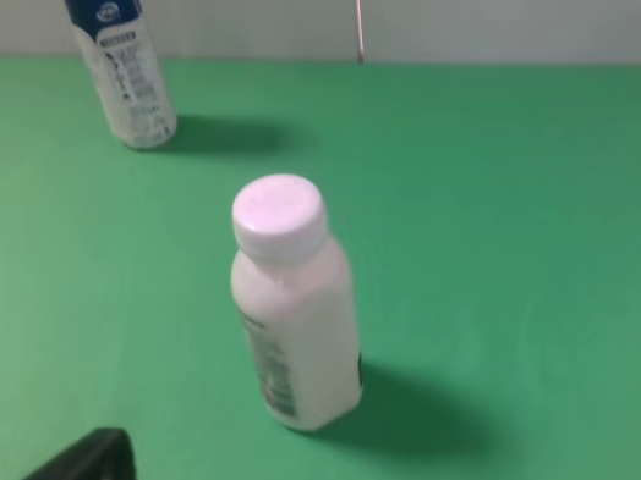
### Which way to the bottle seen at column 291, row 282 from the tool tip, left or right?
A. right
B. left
B.

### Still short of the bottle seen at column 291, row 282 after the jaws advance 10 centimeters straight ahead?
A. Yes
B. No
A.

